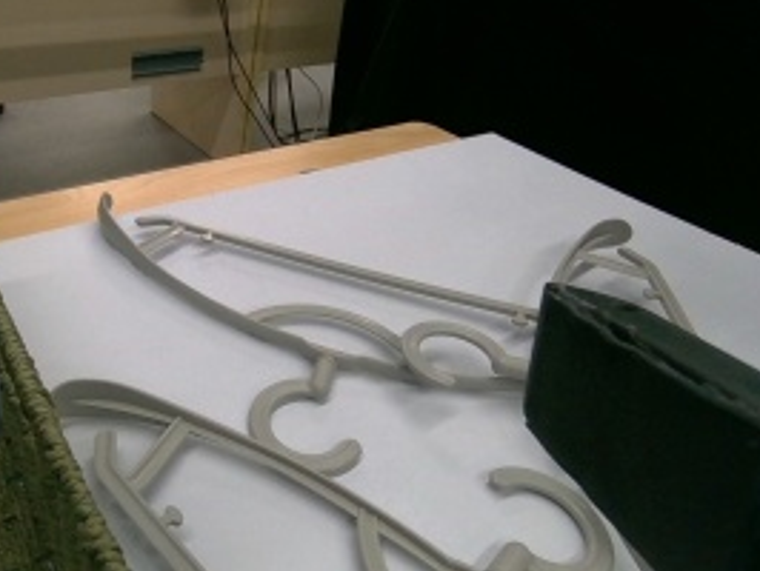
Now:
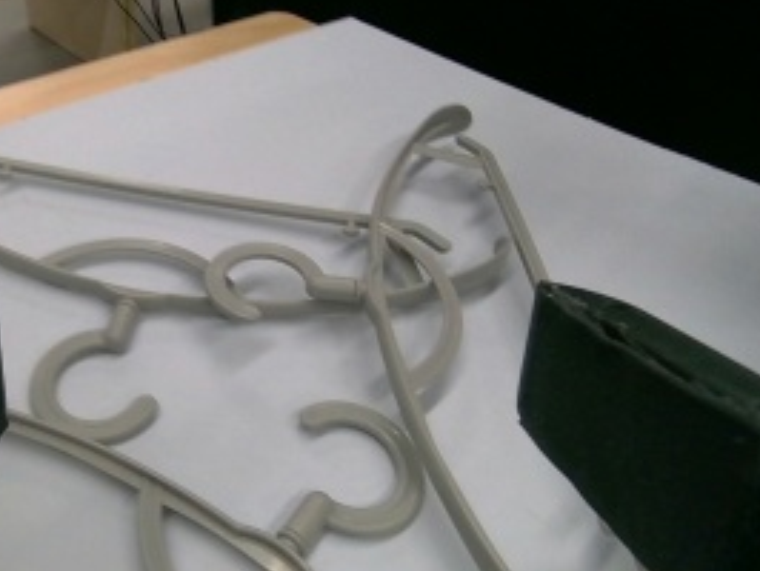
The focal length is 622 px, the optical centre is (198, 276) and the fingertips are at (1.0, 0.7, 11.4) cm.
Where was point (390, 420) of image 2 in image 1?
[576, 493]
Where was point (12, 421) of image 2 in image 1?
[240, 445]
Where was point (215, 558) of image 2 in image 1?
out of view
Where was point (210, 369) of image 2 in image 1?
[403, 425]
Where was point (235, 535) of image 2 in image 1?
[446, 567]
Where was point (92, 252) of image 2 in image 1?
[289, 314]
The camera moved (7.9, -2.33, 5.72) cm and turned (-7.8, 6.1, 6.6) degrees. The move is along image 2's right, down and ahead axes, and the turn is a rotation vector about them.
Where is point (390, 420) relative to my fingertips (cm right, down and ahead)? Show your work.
In image 1: (576, 493)
Lens distortion: small
With the camera's turn undone = (576, 493) rotated by (7.8, -6.1, -6.6) degrees = (496, 356)
Disparity in x = 496 - 390 = 106 px
Pixels from centre = 496 - 198 = 298 px
Depth = (focal length × move right - pixels from centre × move ahead) / disparity = (622 × 7.9 - 298 × 5.72) / 106 = (4913.8 - 1704.56) / 106 = 3209.24 / 106 = 30.3 cm
Right of the camera = (x - centre x) × depth / focal length = (390 - 198) × 30.3 / 622 = 9.4 cm
Down from the camera = (y - centre y) × depth / focal length = (420 - 276) × 30.3 / 622 = 7.0 cm
Offset = (right, down, depth) - fingertips = (9.4, 7.0, 30.3) - (1.0, 0.7, 11.4) = (8.4, 6.3, 18.9) cm
If I closed now, would that point be between the fingertips? no
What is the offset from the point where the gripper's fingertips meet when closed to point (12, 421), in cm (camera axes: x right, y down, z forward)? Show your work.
In image 1: (240, 445)
Lens distortion: small
With the camera's turn undone = (240, 445) rotated by (7.8, -6.1, -6.6) degrees = (187, 355)
Disparity in x = 187 - 12 = 175 px
Pixels from centre = 187 - 198 = -11 px
Depth = (focal length × move right - pixels from centre × move ahead) / disparity = (622 × 7.9 - (-11) × 5.72) / 175 = (4913.8 - (-62.92)) / 175 = 4976.72 / 175 = 28.4 cm
Right of the camera = (x - centre x) × depth / focal length = (12 - 198) × 28.4 / 622 = -8.5 cm
Down from the camera = (y - centre y) × depth / focal length = (421 - 276) × 28.4 / 622 = 6.6 cm
Offset = (right, down, depth) - fingertips = (-8.5, 6.6, 28.4) - (1.0, 0.7, 11.4) = (-9.5, 5.9, 17.0) cm
If I closed now, would that point be between the fingertips? no
